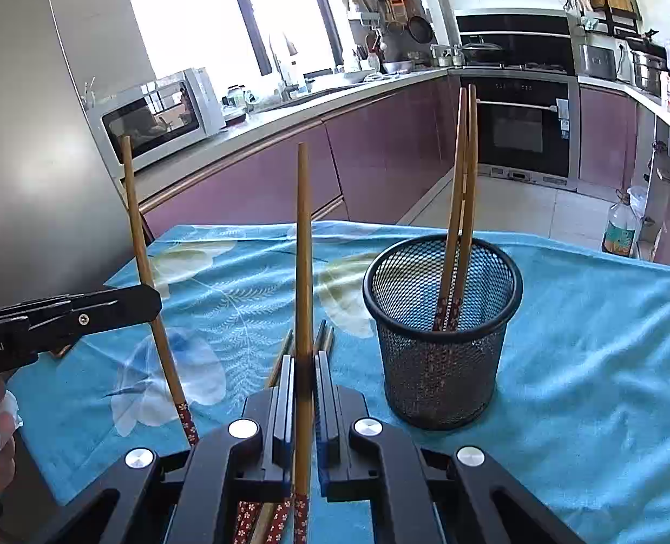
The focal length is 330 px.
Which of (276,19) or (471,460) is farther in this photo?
(276,19)

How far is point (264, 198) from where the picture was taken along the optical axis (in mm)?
991

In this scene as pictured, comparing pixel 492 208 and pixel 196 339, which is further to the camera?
pixel 492 208

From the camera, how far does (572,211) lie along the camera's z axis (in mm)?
1628

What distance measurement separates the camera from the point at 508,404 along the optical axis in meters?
0.20

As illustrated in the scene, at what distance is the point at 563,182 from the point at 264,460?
96.17 inches

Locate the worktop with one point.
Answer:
(624,369)

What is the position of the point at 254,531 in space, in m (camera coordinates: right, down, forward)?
(-0.045, 0.159, 0.154)

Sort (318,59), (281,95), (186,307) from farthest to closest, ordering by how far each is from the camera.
(318,59), (281,95), (186,307)

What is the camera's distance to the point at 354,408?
8.9 centimetres

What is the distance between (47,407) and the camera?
258 millimetres

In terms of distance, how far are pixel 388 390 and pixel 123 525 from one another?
0.642ft

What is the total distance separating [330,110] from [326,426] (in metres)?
1.23

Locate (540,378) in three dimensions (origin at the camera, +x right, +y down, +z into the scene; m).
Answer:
(0.154, 0.076, 0.202)

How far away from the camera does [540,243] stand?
31.1cm

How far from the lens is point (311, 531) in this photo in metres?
0.15

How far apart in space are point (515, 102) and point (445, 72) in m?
0.50

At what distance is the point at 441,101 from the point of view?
1925 mm
